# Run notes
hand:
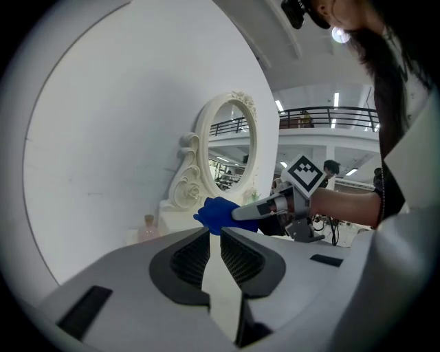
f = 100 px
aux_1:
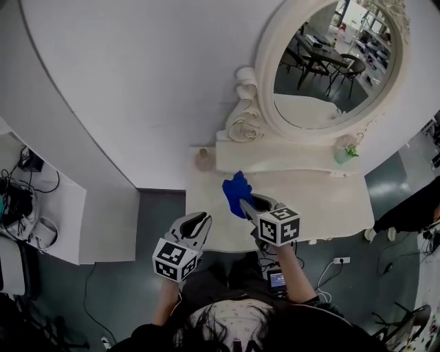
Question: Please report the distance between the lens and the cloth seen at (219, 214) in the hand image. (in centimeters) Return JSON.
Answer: {"result_cm": 19.8}

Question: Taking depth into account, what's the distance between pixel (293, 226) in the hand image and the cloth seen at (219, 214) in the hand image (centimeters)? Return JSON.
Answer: {"result_cm": 13.7}

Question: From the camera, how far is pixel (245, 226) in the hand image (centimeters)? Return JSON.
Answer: {"result_cm": 18.7}

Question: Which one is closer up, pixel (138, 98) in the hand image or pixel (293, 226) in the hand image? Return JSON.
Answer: {"result": "pixel (293, 226) in the hand image"}

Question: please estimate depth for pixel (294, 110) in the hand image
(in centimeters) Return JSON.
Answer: {"result_cm": 278.8}

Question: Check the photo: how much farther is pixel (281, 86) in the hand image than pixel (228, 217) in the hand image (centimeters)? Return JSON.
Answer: {"result_cm": 272.2}

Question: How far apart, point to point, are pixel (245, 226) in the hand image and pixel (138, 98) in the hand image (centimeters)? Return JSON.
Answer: {"result_cm": 53.8}

